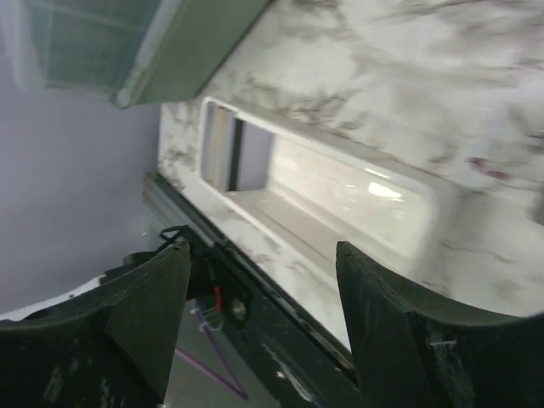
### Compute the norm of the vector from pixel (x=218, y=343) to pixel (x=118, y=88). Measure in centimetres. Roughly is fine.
40 centimetres.

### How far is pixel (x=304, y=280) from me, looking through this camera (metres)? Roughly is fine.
0.36 metres.

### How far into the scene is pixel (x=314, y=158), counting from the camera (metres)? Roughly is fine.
0.32 metres.

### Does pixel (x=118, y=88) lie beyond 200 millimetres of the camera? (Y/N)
Y.

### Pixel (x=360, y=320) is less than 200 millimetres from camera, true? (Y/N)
Y.

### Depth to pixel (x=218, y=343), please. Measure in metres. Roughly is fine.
0.54 metres.

